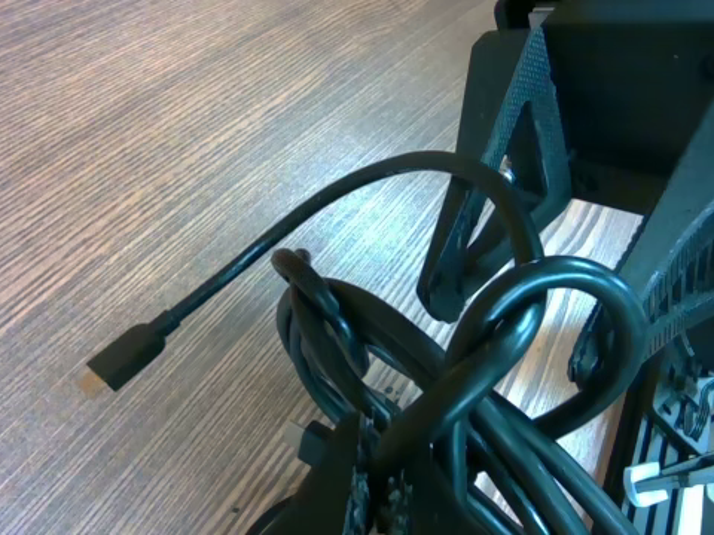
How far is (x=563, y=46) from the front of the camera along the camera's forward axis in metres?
0.125

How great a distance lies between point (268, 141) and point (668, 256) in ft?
0.864

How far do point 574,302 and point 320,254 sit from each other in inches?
8.94

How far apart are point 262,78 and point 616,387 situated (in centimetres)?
30.0

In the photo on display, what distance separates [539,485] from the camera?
0.091 m

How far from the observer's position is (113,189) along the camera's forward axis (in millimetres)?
259

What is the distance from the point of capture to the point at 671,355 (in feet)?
1.249

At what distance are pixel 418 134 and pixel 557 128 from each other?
9.44 inches

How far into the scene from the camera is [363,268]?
1.022 feet

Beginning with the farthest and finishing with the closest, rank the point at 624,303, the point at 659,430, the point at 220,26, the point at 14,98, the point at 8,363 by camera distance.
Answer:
the point at 659,430 → the point at 220,26 → the point at 14,98 → the point at 8,363 → the point at 624,303

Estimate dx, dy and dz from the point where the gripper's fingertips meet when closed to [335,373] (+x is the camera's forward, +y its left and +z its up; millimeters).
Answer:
(20, 9, 9)

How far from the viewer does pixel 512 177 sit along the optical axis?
160 millimetres

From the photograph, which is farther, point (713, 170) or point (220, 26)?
point (220, 26)

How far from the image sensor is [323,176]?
322 mm

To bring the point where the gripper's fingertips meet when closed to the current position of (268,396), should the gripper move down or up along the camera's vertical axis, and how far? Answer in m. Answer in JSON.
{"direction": "down", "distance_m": 0.034}

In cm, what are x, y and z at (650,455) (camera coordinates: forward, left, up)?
(34.6, -22.0, -14.1)

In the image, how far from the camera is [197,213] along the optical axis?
0.902 feet

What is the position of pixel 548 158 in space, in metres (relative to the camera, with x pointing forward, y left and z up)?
(0.144, -0.059, 0.033)

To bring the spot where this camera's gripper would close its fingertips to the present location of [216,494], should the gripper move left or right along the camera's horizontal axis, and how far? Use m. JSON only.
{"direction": "left", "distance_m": 0.071}

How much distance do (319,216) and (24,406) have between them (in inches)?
7.05

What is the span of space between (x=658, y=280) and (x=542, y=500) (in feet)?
0.159

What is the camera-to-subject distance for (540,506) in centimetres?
9.0

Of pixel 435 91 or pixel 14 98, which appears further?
pixel 435 91

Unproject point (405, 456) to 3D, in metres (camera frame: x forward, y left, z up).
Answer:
(0.074, -0.008, -0.029)

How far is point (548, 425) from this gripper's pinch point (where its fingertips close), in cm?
3.8

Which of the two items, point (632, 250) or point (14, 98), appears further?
point (14, 98)

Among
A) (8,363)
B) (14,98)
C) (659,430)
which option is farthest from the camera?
(659,430)
